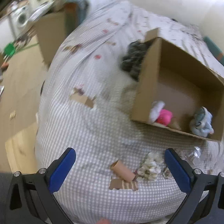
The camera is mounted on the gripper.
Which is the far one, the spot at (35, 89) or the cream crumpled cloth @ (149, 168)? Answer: The spot at (35, 89)
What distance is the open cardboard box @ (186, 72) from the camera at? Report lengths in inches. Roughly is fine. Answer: 10 in
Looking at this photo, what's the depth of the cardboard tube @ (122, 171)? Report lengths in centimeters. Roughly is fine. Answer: 18 cm
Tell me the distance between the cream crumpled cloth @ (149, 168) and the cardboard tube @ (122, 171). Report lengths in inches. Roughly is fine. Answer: 2 in
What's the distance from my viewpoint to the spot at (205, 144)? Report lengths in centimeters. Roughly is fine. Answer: 23 cm
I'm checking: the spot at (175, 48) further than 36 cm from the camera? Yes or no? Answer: No
